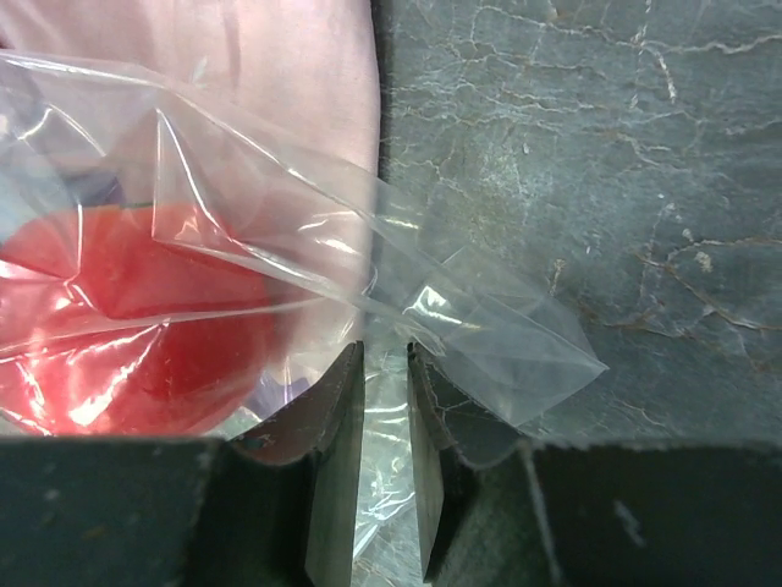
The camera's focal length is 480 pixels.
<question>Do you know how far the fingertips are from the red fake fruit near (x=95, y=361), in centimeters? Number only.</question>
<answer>8.4</answer>
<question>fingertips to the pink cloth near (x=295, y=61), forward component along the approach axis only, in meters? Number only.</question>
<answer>0.056</answer>
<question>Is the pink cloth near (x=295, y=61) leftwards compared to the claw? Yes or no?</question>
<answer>Yes</answer>
